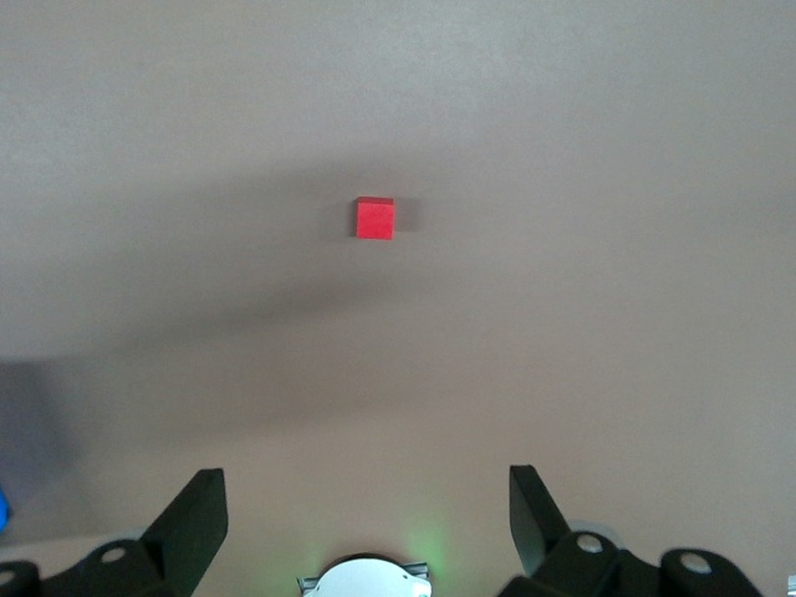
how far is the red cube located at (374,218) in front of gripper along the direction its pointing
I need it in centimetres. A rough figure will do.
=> 31
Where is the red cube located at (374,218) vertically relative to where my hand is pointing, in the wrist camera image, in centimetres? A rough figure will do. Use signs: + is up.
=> +10
